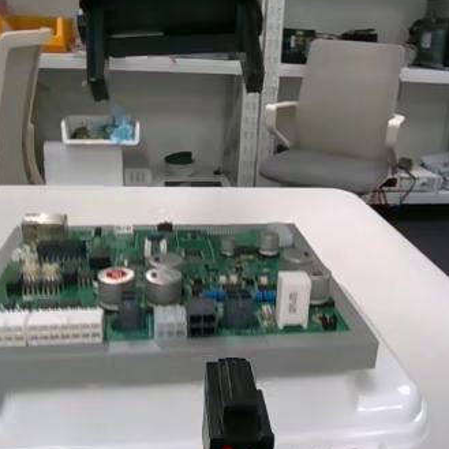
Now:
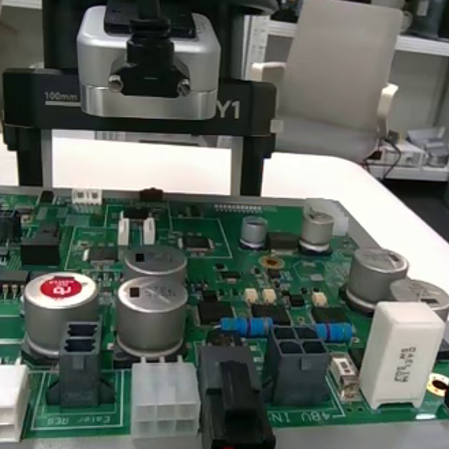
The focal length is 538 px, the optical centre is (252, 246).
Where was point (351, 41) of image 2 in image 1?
[357, 77]
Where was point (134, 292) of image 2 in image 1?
[154, 275]
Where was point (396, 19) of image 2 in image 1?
[398, 55]
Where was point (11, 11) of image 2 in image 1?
[45, 72]
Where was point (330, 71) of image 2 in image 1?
[340, 106]
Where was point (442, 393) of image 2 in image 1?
[321, 321]
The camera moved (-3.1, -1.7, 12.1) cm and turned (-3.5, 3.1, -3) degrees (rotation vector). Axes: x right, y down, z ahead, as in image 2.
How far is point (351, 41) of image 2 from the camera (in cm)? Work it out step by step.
In image 1: (357, 77)
Lens distortion: small
Corrected for the turn = (357, 77) rotated by (3.5, -3.1, 3) degrees = (339, 47)
Shift in x = 339 - 351 = -12 px
Pixels from centre = 339 - 252 = 87 px
Depth = (focal length * move right - pixels from centre * move ahead) / shift = (538 * (-3.1) - 87 * 12.1) / (-12) = (-1667.8 - 1052.7) / (-12) = -2720.5 / (-12) = 226.7 cm
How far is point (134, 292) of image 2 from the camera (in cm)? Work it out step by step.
In image 1: (154, 275)
Lens distortion: small
Corrected for the turn = (154, 275) rotated by (3.5, -3.1, 3) degrees = (123, 236)
Shift in y = 236 - 292 = -56 px
Pixels from centre = 236 - 246 = -10 px
Depth = (focal length * move down - pixels from centre * move ahead) / shift = (538 * (-1.7) - (-10) * 12.1) / (-56) = (-914.6 - (-121)) / (-56) = -793.6 / (-56) = 14.2 cm
